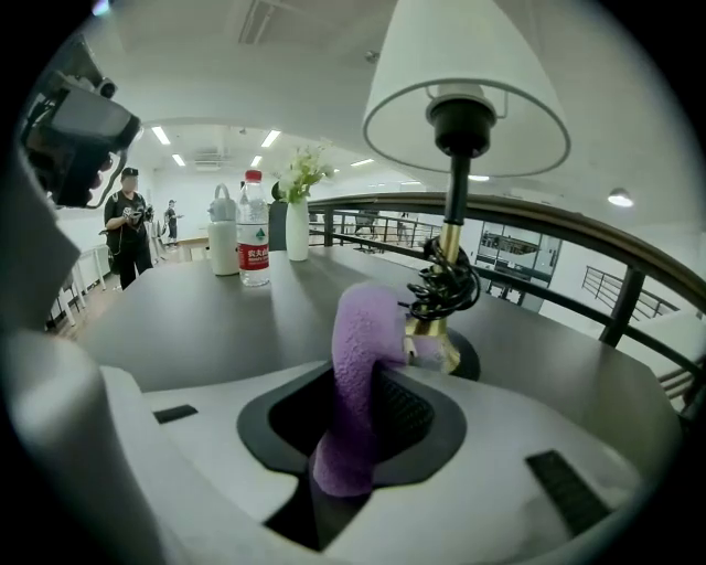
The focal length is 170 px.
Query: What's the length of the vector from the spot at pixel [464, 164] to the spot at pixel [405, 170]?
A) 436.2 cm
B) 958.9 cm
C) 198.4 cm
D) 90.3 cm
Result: A
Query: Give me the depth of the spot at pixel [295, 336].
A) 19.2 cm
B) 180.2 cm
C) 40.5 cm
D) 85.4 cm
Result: A
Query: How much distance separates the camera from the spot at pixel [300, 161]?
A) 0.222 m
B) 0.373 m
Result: B
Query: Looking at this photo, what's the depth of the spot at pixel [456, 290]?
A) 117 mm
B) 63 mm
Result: A
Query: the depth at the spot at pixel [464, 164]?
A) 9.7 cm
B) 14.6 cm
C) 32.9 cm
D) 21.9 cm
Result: A
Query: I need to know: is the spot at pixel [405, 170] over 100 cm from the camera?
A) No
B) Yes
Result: B
